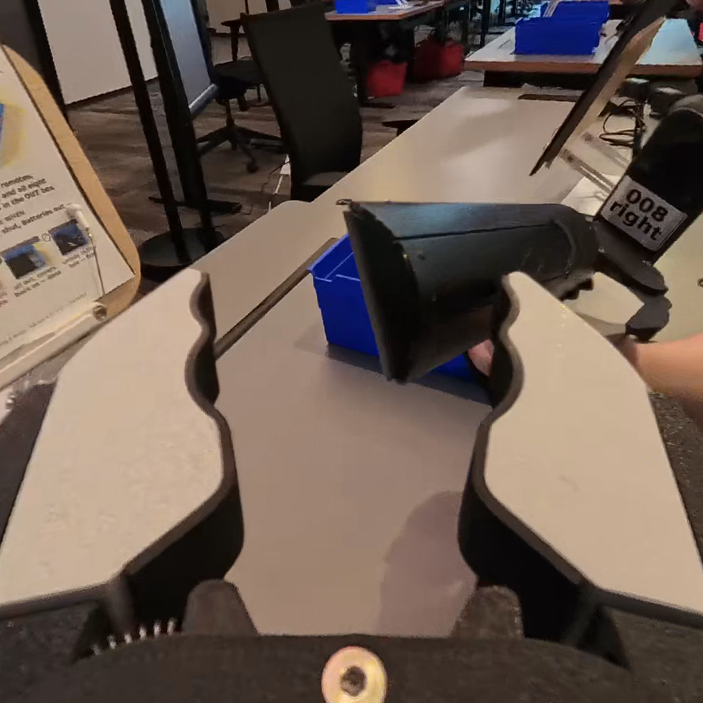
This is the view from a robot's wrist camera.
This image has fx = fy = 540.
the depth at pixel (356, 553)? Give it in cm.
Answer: approximately 42.1 cm
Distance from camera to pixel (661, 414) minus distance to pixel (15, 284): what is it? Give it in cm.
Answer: approximately -32.0 cm
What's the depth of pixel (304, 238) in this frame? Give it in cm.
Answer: approximately 86.4 cm
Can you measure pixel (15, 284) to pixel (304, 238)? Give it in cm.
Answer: approximately 50.9 cm
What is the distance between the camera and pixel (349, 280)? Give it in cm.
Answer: approximately 54.6 cm
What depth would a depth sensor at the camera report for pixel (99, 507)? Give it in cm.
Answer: approximately 7.1 cm
